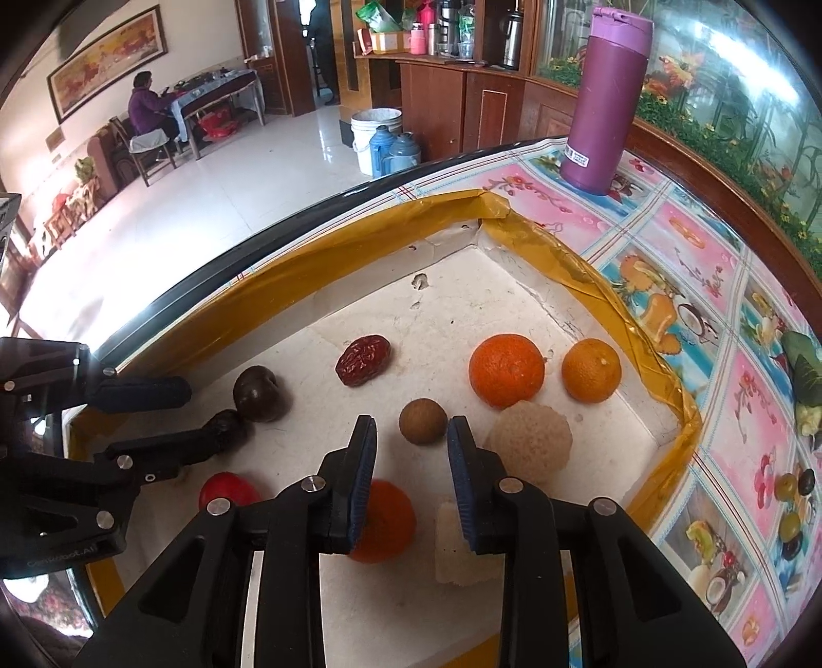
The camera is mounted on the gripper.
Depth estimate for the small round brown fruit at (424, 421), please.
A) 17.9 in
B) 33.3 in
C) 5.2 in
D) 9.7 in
C
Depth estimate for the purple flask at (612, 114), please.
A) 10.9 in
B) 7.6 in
B
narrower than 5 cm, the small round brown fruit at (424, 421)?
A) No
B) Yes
B
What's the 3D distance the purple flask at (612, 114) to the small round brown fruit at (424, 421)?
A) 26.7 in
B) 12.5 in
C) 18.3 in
B
